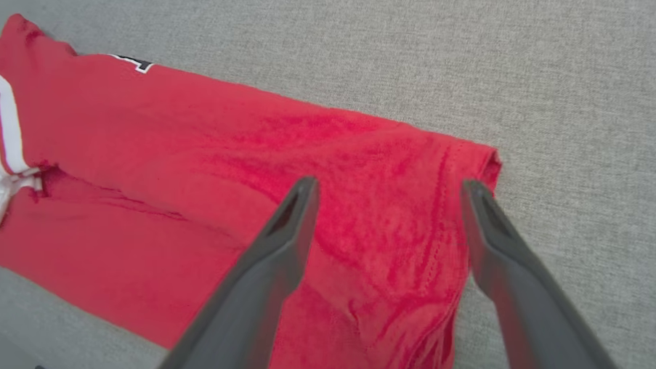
[INFO] depth of point 74,297 (cm): 23
[INFO] depth of point 513,176 (cm): 16
[INFO] depth of point 294,57 (cm): 22
[INFO] depth of point 316,305 (cm): 17
[INFO] depth of point 47,224 (cm): 25
[INFO] depth of point 379,130 (cm): 17
[INFO] point 205,191 depth estimate (cm): 20
[INFO] Euclidean point 205,191–point 513,176 (cm): 16
